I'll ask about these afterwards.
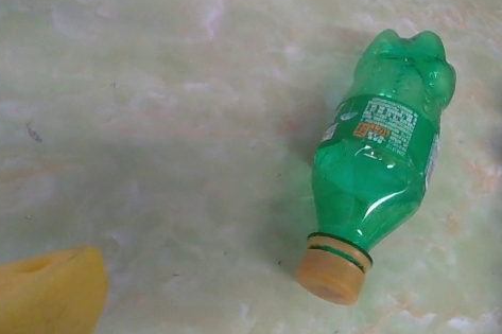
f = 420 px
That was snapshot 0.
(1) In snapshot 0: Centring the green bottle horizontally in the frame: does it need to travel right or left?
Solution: Left.
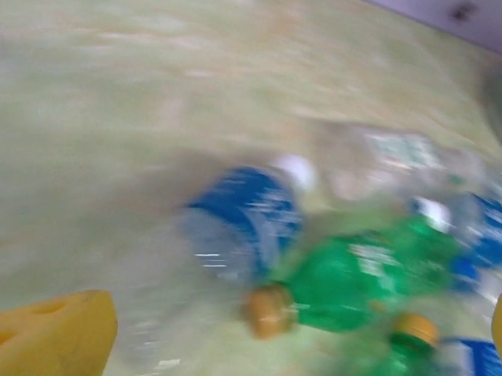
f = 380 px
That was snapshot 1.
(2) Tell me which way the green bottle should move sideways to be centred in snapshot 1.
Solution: Left.
